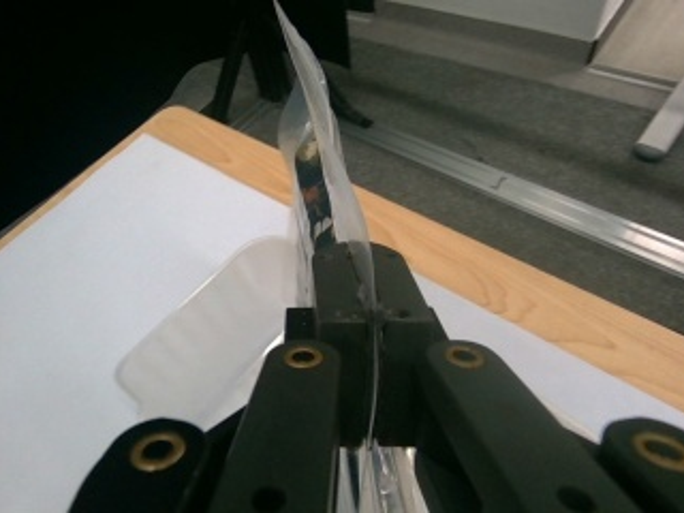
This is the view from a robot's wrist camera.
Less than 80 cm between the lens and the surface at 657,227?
no
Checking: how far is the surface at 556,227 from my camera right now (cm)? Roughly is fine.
around 115 cm
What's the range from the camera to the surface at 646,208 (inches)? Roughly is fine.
around 45 in
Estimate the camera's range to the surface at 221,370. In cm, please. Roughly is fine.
around 31 cm
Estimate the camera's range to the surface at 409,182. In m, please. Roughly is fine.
around 1.28 m
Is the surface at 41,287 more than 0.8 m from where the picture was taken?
no
